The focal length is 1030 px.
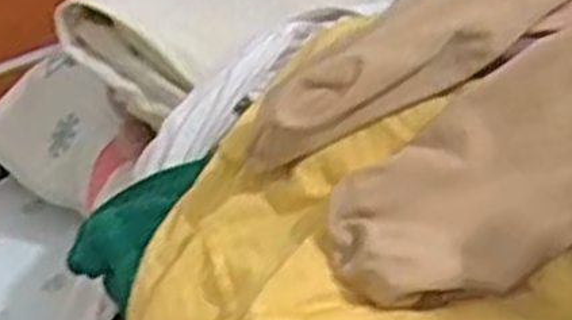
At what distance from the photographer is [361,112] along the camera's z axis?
22.28 inches

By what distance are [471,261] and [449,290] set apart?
21mm

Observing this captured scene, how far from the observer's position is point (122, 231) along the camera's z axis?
634 millimetres

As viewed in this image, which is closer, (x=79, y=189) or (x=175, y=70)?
(x=175, y=70)

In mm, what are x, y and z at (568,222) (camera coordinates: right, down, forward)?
(149, 33, 531)

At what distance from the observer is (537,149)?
552 millimetres

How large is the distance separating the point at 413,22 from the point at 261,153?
0.356 feet

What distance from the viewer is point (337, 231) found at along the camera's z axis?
20.51 inches

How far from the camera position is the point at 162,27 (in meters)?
0.747

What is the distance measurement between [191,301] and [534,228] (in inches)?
7.38

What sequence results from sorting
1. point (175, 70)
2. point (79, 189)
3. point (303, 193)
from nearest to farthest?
point (303, 193), point (175, 70), point (79, 189)

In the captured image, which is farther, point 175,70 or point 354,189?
point 175,70

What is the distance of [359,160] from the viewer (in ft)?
1.853

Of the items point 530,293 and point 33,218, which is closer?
point 530,293

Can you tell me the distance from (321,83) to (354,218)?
79 mm

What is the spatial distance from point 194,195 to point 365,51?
0.444 ft

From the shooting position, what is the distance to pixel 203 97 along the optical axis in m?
0.693

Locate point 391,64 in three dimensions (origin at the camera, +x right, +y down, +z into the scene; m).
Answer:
(0.058, -0.052, 0.562)

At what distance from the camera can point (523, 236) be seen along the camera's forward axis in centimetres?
52.3

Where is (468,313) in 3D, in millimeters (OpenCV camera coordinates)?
(90, 76, 500)

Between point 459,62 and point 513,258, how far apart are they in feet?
0.409

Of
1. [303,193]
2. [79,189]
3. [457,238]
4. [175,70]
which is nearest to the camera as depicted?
[457,238]

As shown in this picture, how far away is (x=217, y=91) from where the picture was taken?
69.3cm
